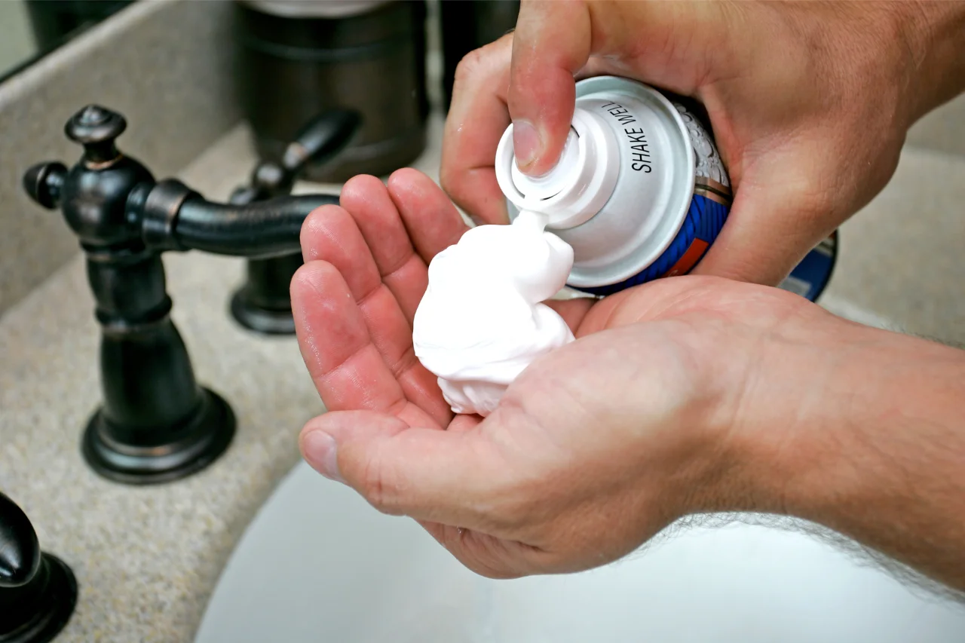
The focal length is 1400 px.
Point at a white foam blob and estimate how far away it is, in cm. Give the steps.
Pixel: (491, 310)
Opposite edges: (447, 401), (537, 213)
Size in the image = √((537 - 447)² + (401 - 213)²) = 208 px
Actual size ≈ 6.1 cm
Distance from the camera = focal length × actual size / size in the image = 1400 × 6.1 / 208 = 41.1 cm
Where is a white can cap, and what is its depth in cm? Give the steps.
Pixel: (567, 176)
Opposite edges: (509, 199), (619, 150)
Size in the image = √((619 - 509)² + (199 - 150)²) = 120 px
Actual size ≈ 3.5 cm
Distance from the camera = focal length × actual size / size in the image = 1400 × 3.5 / 120 = 40.8 cm
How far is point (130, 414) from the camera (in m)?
0.478
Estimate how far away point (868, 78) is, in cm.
45.9
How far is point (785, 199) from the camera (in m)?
0.447
